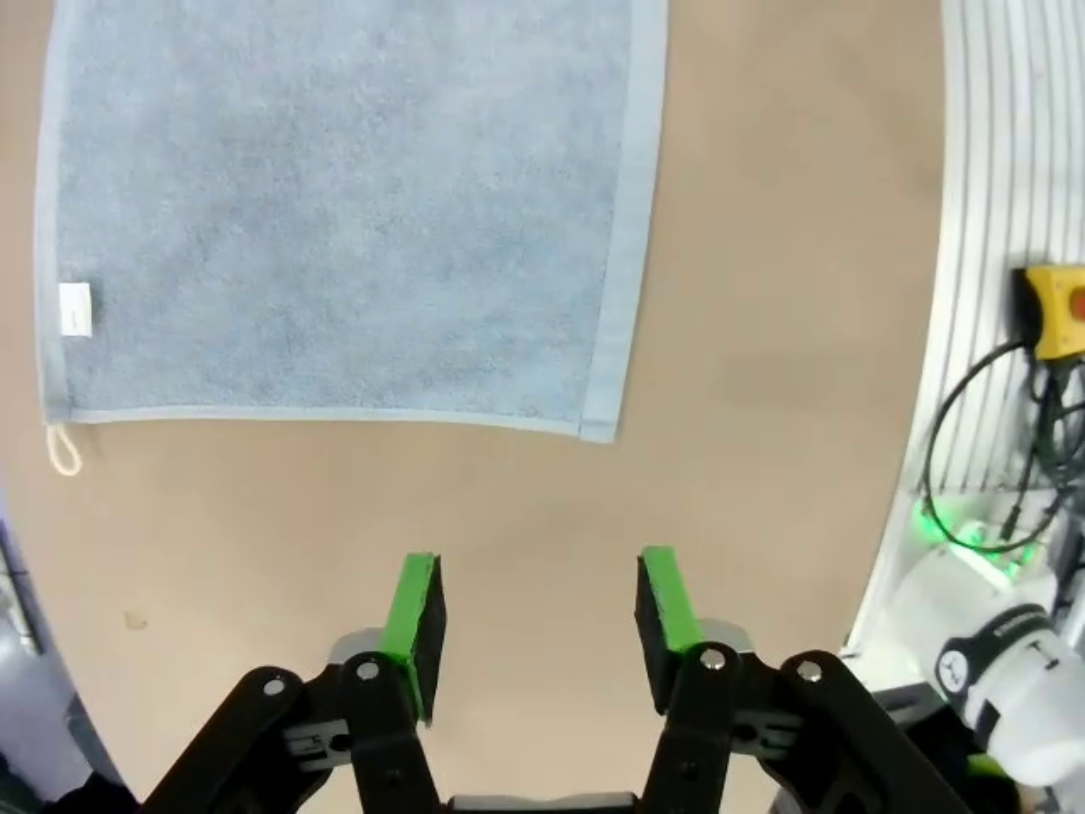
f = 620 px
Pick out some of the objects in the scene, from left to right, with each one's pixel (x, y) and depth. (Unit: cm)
1. light blue towel: [300, 209]; 27.3 cm
2. yellow emergency stop box: [1051, 306]; 38.7 cm

